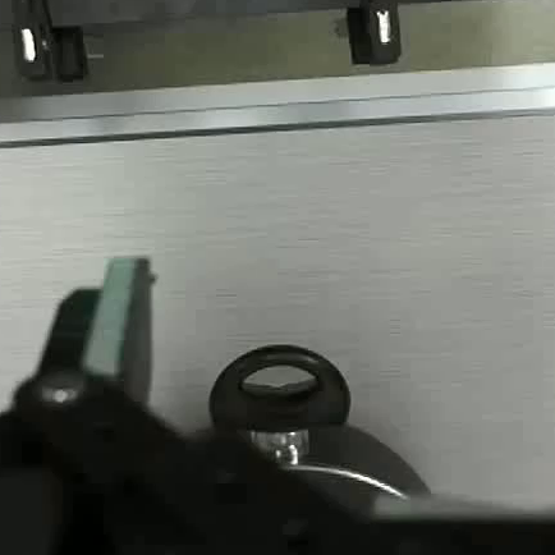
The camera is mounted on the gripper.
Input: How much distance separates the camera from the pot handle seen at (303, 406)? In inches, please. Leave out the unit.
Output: 21.8
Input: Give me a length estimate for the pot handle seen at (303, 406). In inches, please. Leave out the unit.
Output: 3.2
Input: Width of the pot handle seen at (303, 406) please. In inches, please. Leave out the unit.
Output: 2.0
